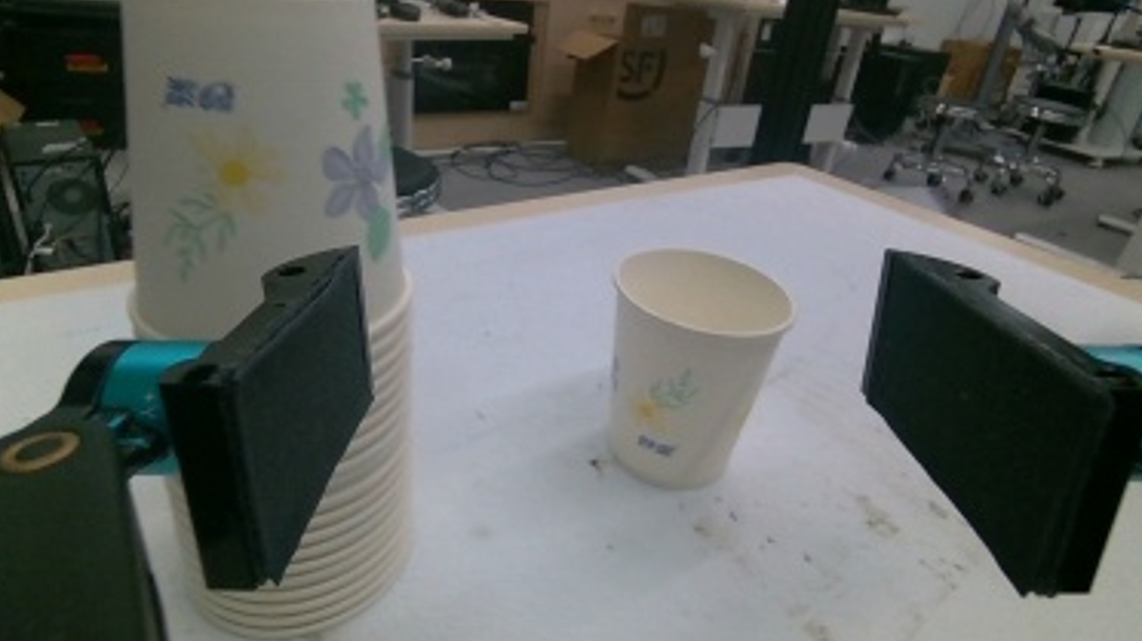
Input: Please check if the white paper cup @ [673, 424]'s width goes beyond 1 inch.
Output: Yep.
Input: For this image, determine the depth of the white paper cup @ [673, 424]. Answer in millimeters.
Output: 253 millimeters.
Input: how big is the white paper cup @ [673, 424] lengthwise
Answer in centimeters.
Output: 9.7 centimeters.
